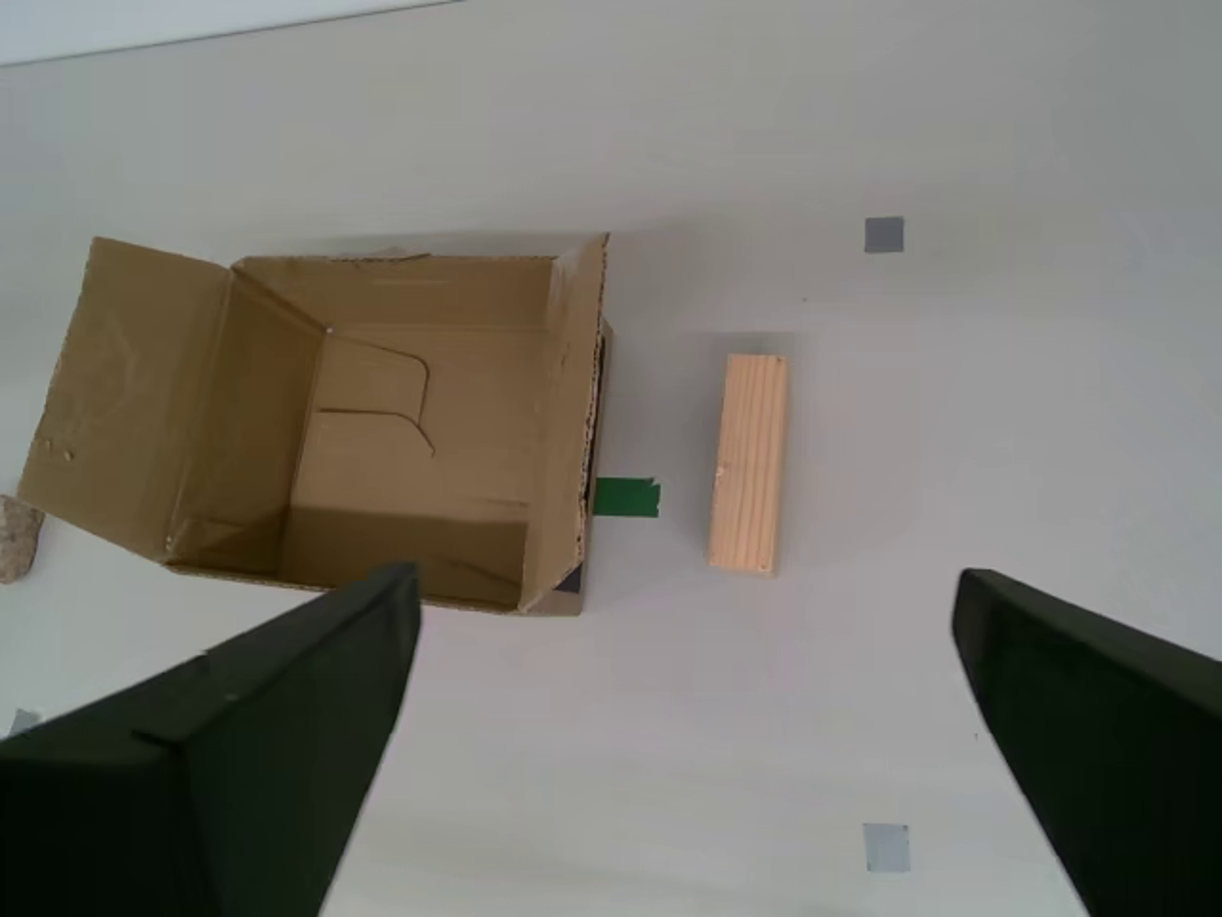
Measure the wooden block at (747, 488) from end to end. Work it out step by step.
True size ≈ 12.4 cm
Edges: (741, 570), (757, 355)
Size in the image = √((757 − 741)² + (570 − 355)²) = 216 px
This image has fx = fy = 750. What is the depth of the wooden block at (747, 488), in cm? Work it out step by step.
Distance = focal length × true size / size in the image = 750 × 12.4 / 216 = 43.1 cm
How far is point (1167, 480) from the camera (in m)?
0.422
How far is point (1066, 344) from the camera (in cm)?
45.0
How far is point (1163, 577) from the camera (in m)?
0.412
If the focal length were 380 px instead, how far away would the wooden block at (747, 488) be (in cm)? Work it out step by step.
Distance = focal length × true size / size in the image = 380 × 12.4 / 216 = 21.8 cm
